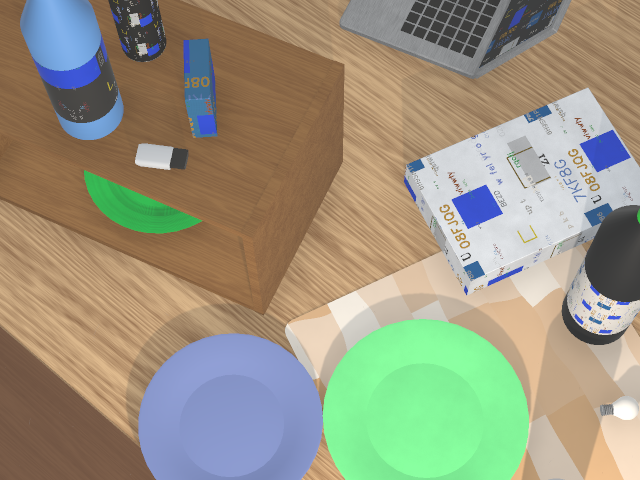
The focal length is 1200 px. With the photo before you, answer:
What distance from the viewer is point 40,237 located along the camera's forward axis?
1.607 m

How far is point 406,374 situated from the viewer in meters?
1.520

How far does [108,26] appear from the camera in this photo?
56.86 inches

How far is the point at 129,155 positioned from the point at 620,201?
25.05 inches

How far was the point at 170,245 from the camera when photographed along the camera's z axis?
1.586 m

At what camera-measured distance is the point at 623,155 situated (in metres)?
1.587

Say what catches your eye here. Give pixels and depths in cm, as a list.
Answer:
- box [524, 189]: 156.8 cm

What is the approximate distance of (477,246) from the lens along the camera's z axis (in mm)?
1536

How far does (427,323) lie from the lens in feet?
5.024

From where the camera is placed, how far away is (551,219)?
61.05 inches

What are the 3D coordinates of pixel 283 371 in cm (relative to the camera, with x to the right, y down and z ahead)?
(-4.6, 16.5, 151.4)

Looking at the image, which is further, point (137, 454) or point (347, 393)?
point (137, 454)

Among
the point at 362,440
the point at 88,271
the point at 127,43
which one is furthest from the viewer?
the point at 88,271

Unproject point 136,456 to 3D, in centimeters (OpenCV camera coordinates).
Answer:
(-34.0, 40.1, 222.9)

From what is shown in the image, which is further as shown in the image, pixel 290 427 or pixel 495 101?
pixel 495 101

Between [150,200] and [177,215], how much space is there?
0.047 metres

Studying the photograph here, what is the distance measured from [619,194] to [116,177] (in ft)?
2.137

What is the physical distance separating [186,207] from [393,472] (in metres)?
0.418
